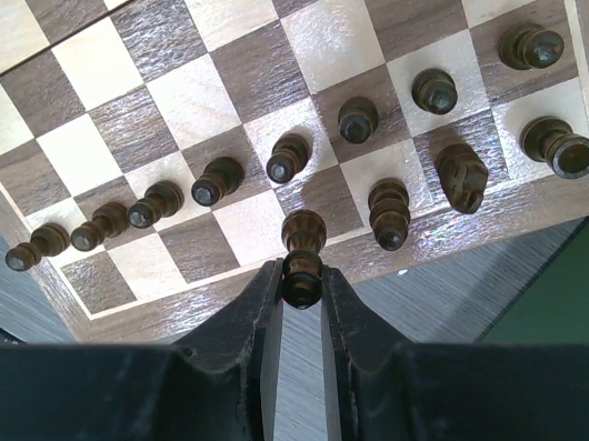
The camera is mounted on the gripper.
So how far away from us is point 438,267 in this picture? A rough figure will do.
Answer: 213 mm
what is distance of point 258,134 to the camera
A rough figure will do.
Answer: 178 mm
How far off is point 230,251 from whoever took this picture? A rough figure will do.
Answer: 202 mm
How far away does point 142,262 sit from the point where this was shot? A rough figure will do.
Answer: 213 mm
